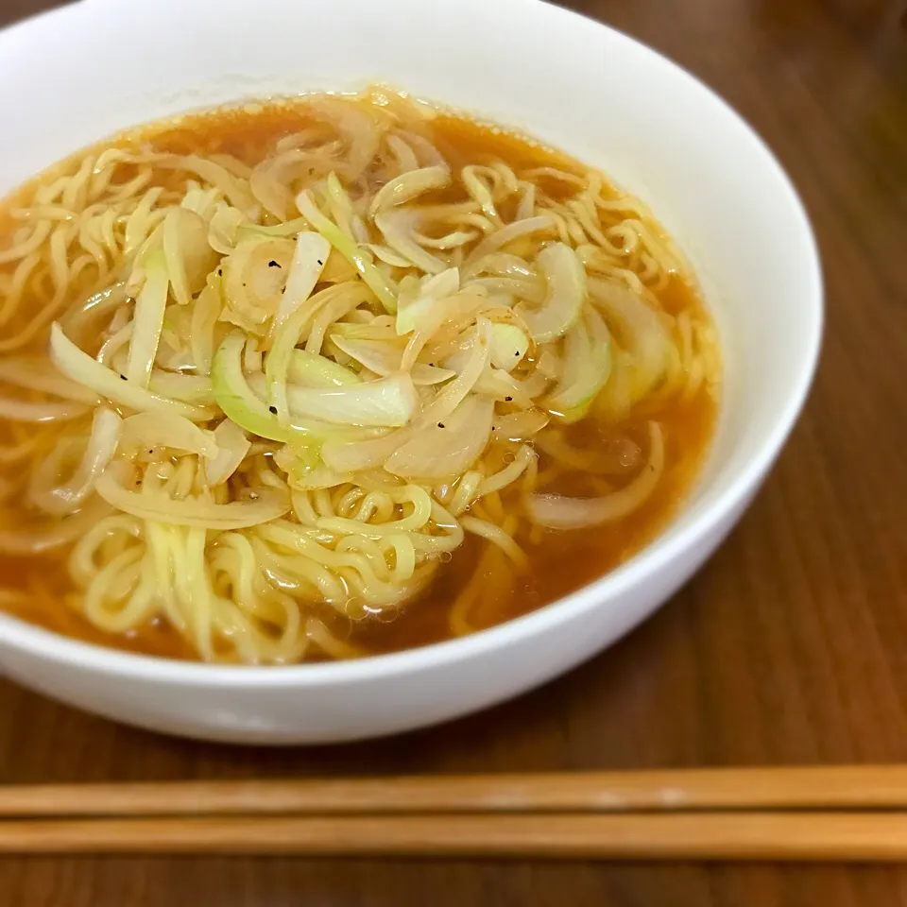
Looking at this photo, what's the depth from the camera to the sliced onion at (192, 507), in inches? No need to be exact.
12 in
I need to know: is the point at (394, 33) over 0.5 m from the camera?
no
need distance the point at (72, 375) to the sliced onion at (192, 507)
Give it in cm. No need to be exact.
6 cm
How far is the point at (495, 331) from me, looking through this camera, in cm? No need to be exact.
34 cm
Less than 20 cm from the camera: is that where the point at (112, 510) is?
no
